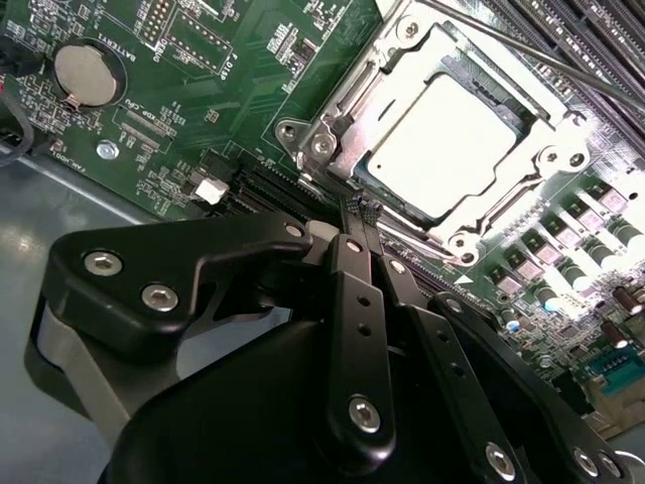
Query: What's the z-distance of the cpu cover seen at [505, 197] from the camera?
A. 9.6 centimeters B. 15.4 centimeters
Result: B. 15.4 centimeters
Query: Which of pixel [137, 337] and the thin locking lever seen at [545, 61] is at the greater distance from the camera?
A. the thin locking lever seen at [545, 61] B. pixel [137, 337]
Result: A. the thin locking lever seen at [545, 61]
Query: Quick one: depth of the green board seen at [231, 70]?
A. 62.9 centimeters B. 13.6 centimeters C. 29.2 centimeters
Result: B. 13.6 centimeters
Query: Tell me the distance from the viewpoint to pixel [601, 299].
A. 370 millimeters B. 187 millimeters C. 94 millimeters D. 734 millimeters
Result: B. 187 millimeters
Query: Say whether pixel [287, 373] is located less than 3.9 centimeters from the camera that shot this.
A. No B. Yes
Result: A. No
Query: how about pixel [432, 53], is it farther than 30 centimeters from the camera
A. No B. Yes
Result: A. No
